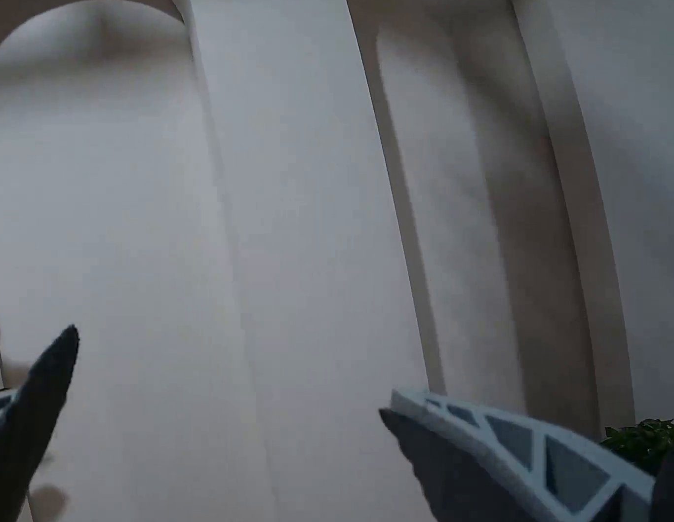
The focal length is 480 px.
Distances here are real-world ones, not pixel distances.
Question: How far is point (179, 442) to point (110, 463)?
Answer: 0.23m

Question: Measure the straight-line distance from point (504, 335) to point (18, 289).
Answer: 1.68m

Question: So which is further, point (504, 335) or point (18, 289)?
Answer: point (504, 335)

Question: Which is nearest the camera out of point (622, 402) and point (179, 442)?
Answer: point (179, 442)

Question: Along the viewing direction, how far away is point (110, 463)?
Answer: 1.39m

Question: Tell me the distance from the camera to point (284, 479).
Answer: 1.37m

